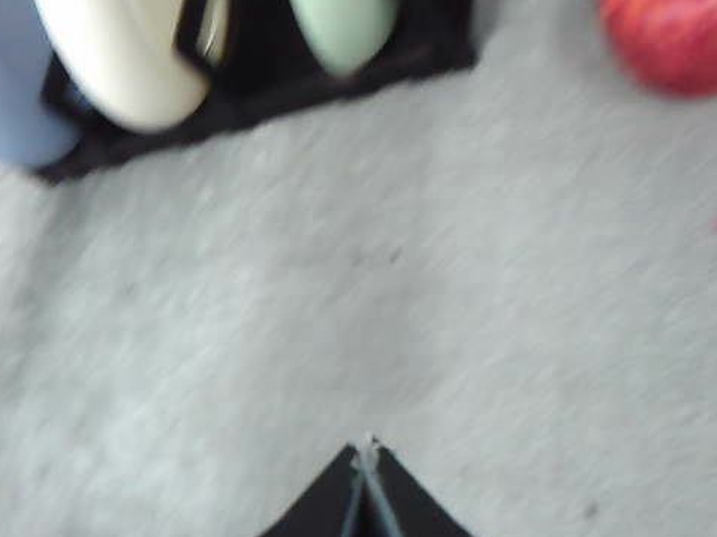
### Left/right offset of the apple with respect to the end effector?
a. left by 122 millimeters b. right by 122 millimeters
b

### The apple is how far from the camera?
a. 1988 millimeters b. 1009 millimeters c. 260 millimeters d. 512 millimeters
c

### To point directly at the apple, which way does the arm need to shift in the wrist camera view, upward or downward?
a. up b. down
a

